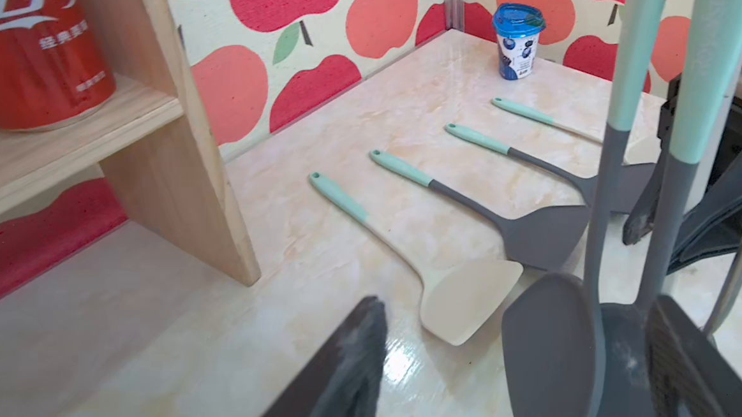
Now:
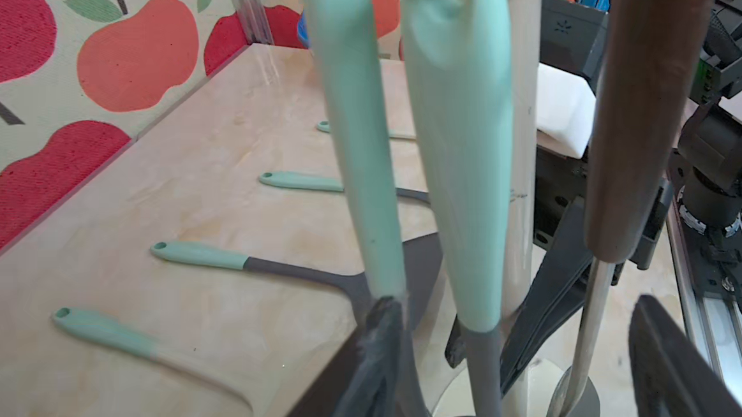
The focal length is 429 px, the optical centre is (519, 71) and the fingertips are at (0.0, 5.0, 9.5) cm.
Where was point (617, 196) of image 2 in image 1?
out of view
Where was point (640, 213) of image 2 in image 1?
out of view
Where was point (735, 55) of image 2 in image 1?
out of view
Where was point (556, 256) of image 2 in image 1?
[724, 180]
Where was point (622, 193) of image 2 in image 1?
out of view
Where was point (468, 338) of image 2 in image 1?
[671, 174]
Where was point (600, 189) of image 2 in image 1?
out of view
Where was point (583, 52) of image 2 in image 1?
out of view
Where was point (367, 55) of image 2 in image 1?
out of view
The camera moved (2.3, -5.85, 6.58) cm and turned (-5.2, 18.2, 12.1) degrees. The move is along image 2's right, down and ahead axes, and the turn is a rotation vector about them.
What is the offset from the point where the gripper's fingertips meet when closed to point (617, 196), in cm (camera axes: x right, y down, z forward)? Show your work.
In image 1: out of view, so can't triangulate
Depth ≈ 11.8 cm
Right of the camera ≈ 2.7 cm
Down from the camera ≈ 3.2 cm
From the fingertips = (right, down, depth) - fingertips = (2.7, 3.2, 11.8) - (0.0, 5.0, 9.5) = (2.7, -1.8, 2.3) cm
Between the fingers? no
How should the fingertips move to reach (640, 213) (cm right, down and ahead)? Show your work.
In image 1: out of view, so can't triangulate
Depth ≈ 12.2 cm
Right of the camera ≈ 3.5 cm
Down from the camera ≈ 3.8 cm
From the fingertips = (right, down, depth) - fingertips = (3.5, 3.8, 12.2) - (0.0, 5.0, 9.5) = (3.5, -1.2, 2.7) cm
Between the fingers? no
